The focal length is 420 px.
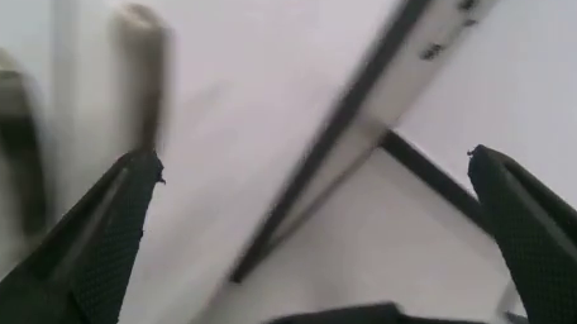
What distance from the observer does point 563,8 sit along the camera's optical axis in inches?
49.70

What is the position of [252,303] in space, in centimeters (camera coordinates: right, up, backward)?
(-7.8, -29.9, -85.7)

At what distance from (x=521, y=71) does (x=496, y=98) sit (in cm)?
12.0

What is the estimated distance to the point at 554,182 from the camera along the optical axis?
58.48 inches

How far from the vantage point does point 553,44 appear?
1322 mm

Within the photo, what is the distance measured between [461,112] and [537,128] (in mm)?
261

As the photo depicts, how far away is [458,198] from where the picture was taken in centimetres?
149.0

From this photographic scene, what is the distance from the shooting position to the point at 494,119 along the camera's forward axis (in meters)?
1.520

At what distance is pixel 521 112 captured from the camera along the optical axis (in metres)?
1.459

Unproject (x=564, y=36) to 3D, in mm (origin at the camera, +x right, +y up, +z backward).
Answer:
(866, 395, -1295)

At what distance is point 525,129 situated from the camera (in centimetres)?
147.6

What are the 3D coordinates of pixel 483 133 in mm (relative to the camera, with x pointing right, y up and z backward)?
(736, 107, -1559)

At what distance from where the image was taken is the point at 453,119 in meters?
1.590

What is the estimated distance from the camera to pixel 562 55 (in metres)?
1.323

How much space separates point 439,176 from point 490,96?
337 mm
